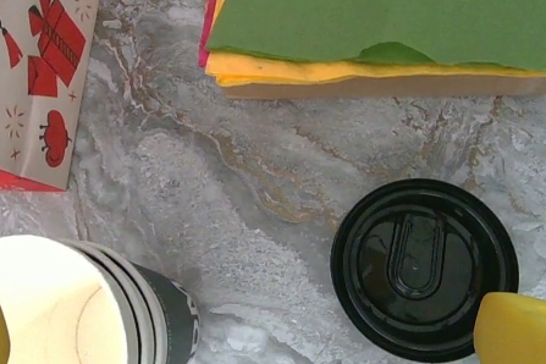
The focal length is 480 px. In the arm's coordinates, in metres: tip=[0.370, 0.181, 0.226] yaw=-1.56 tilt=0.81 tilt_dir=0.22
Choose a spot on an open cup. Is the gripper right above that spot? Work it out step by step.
Open cup: at (59, 336)
Where the gripper would land: (314, 313)
Error right in the image ≈ -0.127 m
Error up in the image ≈ -0.010 m
Image right, in the arm's axes = (cos(yaw), sin(yaw)) = (cos(-1.56), sin(-1.56)) = (0.011, -1.000)
Image up, in the arm's axes = (-sin(yaw), cos(yaw)) = (1.000, 0.011)
Move = error right × image right + error up × image up = -0.127 × (0.011, -1.000) + (-0.010) × (1.000, 0.011) = (-0.011, 0.127) m
New position = tip + move = (0.370, 0.181) + (-0.011, 0.127) = (0.359, 0.308) m
Length of the move = √((-0.011)² + 0.127²) = 0.127 m
Lined up (within 0.02 m)? 0.127 ≥ 0.02, so no
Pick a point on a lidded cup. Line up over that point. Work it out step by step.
Lidded cup: at (425, 268)
Where the gripper would land: (314, 313)
Error right in the image ≈ 0.062 m
Error up in the image ≈ 0.022 m
Image right, in the arm's axes = (cos(yaw), sin(yaw)) = (cos(-1.56), sin(-1.56)) = (0.011, -1.000)
Image up, in the arm's axes = (-sin(yaw), cos(yaw)) = (1.000, 0.011)
Move = error right × image right + error up × image up = 0.062 × (0.011, -1.000) + 0.022 × (1.000, 0.011) = (0.023, -0.062) m
New position = tip + move = (0.370, 0.181) + (0.023, -0.062) = (0.393, 0.119) m
Length of the move = √(0.023² + (-0.062)²) = 0.066 m
Lined up before moving (within 0.02 m)? 0.066 ≥ 0.02, so no
